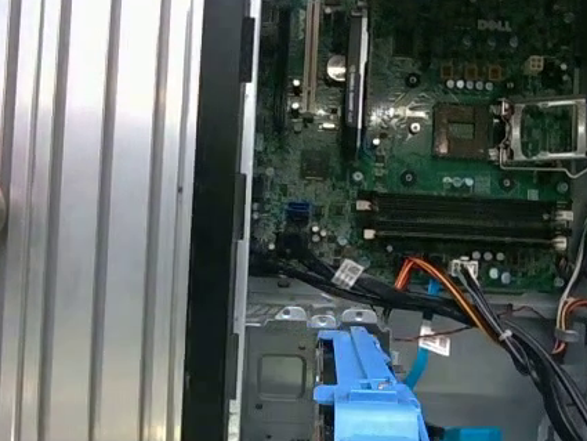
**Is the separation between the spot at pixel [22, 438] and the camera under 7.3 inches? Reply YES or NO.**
NO

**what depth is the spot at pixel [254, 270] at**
389 millimeters

